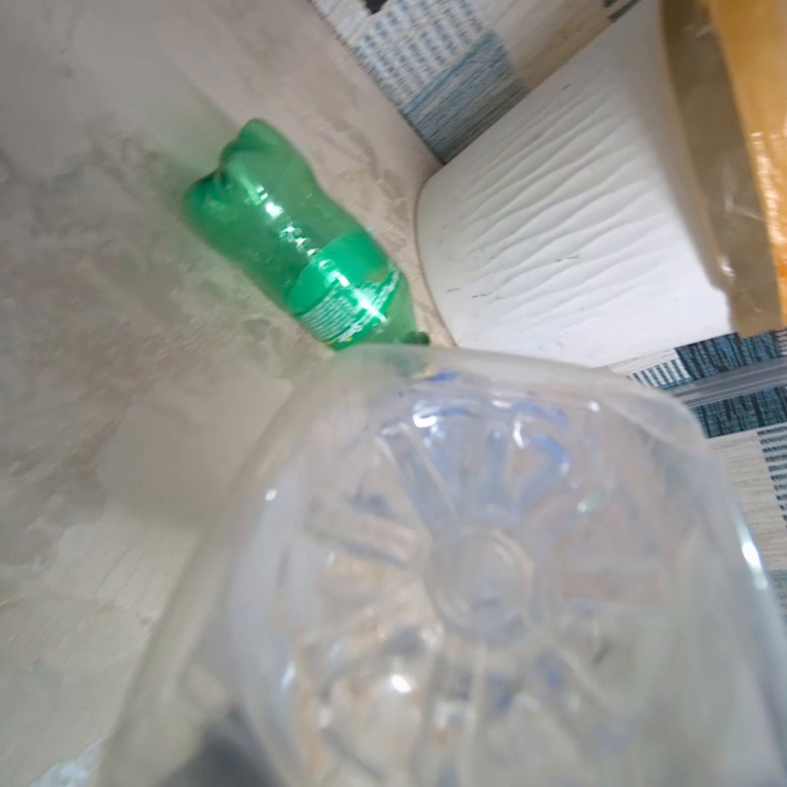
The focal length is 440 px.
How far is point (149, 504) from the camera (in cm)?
17.8
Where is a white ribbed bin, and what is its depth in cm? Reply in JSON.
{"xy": [564, 236], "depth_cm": 30.6}
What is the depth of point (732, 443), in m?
0.779
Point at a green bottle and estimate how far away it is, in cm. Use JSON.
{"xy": [262, 211], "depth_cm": 19.9}
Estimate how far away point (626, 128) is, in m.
0.269
